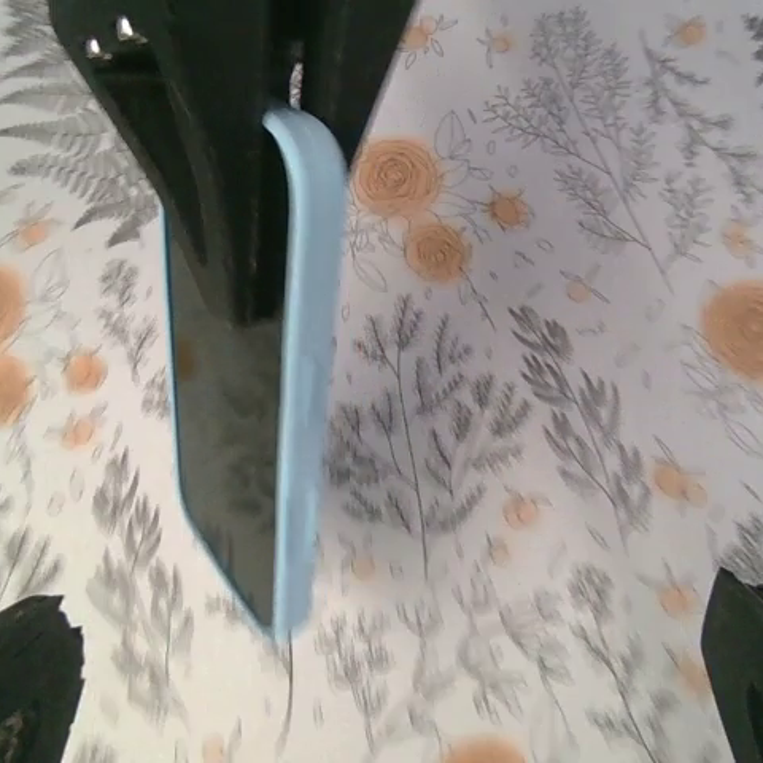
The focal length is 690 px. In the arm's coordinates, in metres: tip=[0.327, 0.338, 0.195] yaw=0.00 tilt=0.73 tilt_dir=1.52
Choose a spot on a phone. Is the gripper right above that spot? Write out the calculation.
Phone: pixel (250, 372)
Spot straight below the gripper: (393, 602)
Gap right in the picture ≈ -0.035 m
Gap up in the picture ≈ 0.054 m
Picture right, in the arm's axes = (cos(yaw), sin(yaw)) = (cos(0.00), sin(0.00)) = (1.000, 0.000)
Picture up, in the arm's axes = (-sin(yaw), cos(yaw)) = (0.000, 1.000)
Move = gap right · picture right + gap up · picture up = -0.035 · (1.000, 0.000) + 0.054 · (0.000, 1.000) = (-0.035, 0.054) m
New position = tip + move = (0.327, 0.338) + (-0.035, 0.054) = (0.292, 0.392) m
Distance to move = √((-0.035)² + 0.054²) = 0.064 m
Lined up (within 0.02 m)? 0.064 ≥ 0.02, so no
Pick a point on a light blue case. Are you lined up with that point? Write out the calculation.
Light blue case: pixel (310, 151)
Spot straight below the gripper: (393, 602)
Gap right in the picture ≈ -0.017 m
Gap up in the picture ≈ 0.082 m
Picture right, in the arm's axes = (cos(yaw), sin(yaw)) = (cos(0.00), sin(0.00)) = (1.000, 0.000)
Picture up, in the arm's axes = (-sin(yaw), cos(yaw)) = (0.000, 1.000)
Move = gap right · picture right + gap up · picture up = -0.017 · (1.000, 0.000) + 0.082 · (0.000, 1.000) = (-0.017, 0.082) m
New position = tip + move = (0.327, 0.338) + (-0.017, 0.082) = (0.310, 0.420) m
Distance to move = √((-0.017)² + 0.082²) = 0.084 m
Lined up (within 0.02 m)? 0.084 ≥ 0.02, so no
